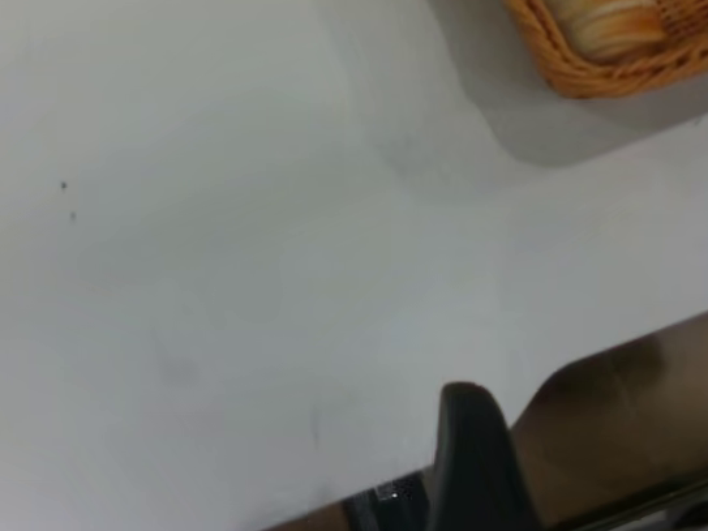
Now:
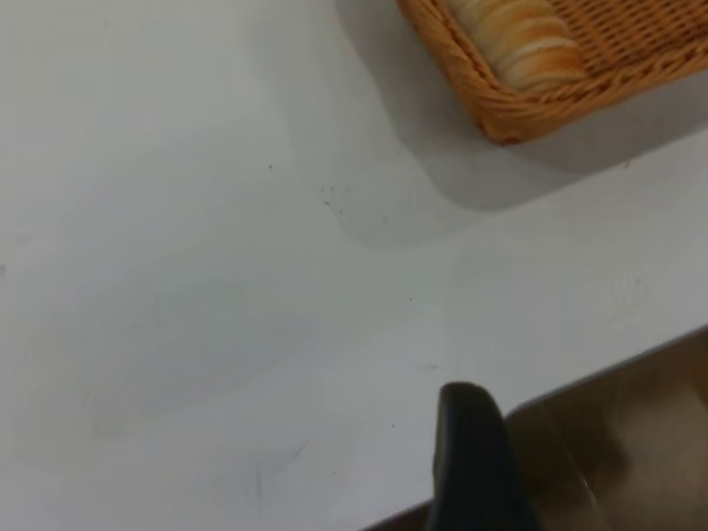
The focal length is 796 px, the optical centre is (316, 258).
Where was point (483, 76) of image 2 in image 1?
[556, 47]
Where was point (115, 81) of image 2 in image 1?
[180, 26]
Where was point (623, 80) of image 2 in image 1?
[703, 53]
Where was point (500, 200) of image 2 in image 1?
[563, 158]
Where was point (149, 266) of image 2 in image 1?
[218, 223]
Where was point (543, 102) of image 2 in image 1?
[616, 77]
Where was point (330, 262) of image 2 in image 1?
[392, 222]
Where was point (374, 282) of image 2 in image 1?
[435, 242]
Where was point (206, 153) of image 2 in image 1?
[271, 105]
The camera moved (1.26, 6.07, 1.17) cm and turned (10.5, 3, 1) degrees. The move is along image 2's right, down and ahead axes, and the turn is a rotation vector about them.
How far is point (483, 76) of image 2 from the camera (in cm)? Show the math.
Same point in image 1: (556, 47)
Lens distortion: small
With the camera's turn undone = (556, 47) rotated by (-10.5, -3, -1) degrees = (502, 196)
Parallax in y = 196 - 76 = 120 px
Pixels from centre = 196 - 258 = -62 px
Depth = (focal length * move down - pixels from centre * move ahead) / parallax = (796 * 6.07 - (-62) * 1.17) / 120 = (4831.72 - (-72.54)) / 120 = 4904.26 / 120 = 40.9 cm
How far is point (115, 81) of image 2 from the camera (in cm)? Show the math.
Same point in image 1: (180, 26)
Lens distortion: small
With the camera's turn undone = (180, 26) rotated by (-10.5, -3, -1) degrees = (139, 179)
Parallax in y = 179 - 81 = 98 px
Pixels from centre = 179 - 258 = -79 px
Depth = (focal length * move down - pixels from centre * move ahead) / parallax = (796 * 6.07 - (-79) * 1.17) / 98 = (4831.72 - (-92.43)) / 98 = 4924.15 / 98 = 50.2 cm
